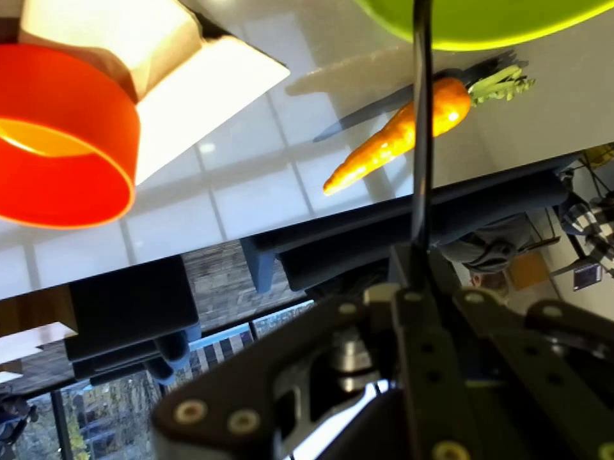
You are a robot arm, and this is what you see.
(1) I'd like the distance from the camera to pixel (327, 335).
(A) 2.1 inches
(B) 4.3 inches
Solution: (B)
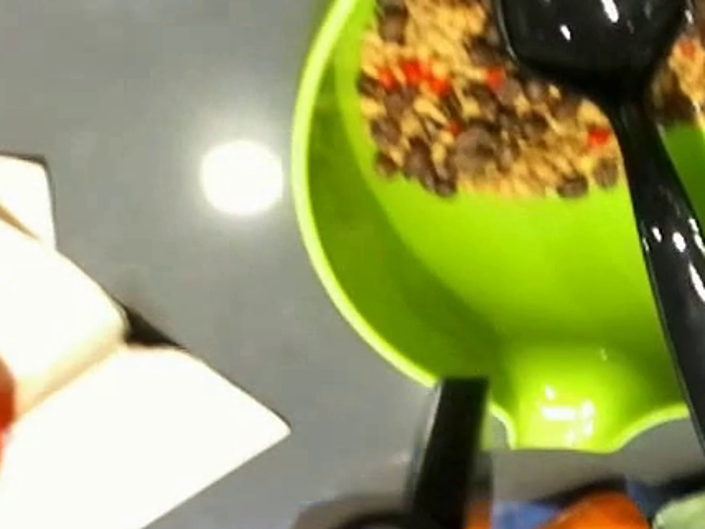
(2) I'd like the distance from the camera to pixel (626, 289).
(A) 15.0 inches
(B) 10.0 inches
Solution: (A)
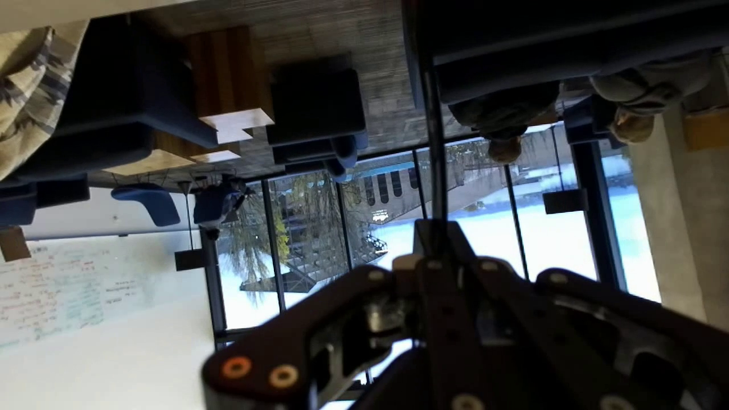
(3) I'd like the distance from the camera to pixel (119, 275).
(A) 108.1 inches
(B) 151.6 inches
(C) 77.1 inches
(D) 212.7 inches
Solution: (D)
